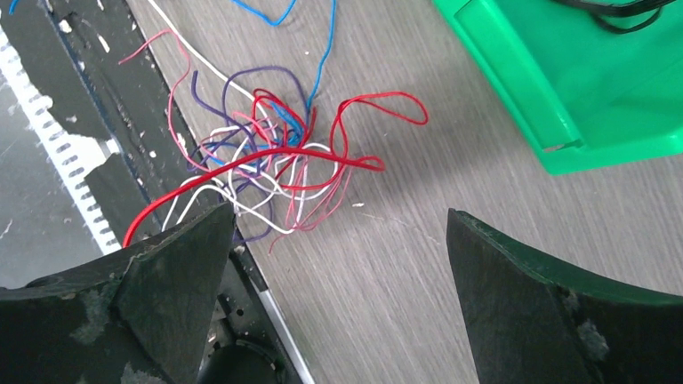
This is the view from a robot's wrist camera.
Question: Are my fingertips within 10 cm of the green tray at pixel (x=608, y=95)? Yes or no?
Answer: No.

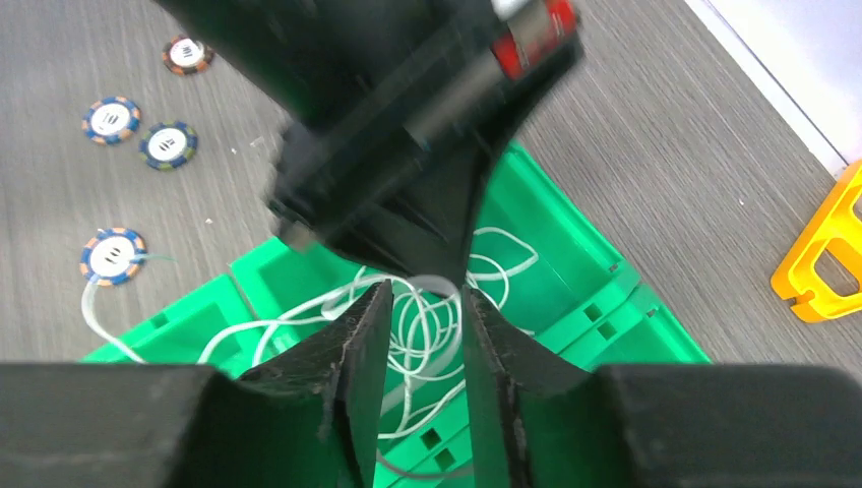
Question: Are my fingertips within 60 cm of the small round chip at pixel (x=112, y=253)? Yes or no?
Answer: Yes.

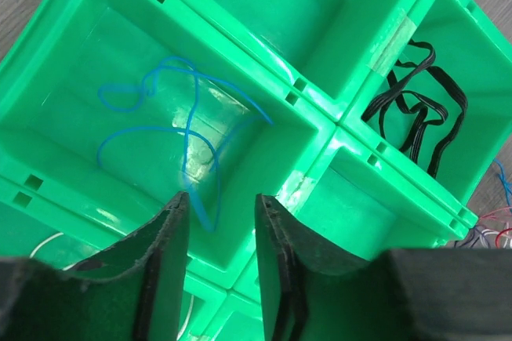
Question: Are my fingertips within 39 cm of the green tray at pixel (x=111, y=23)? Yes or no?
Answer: Yes.

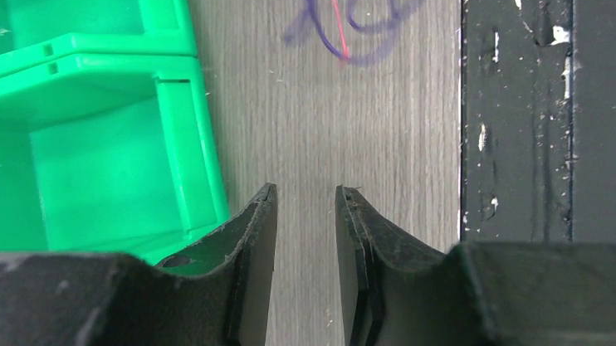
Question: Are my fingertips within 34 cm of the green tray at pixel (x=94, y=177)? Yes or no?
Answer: Yes.

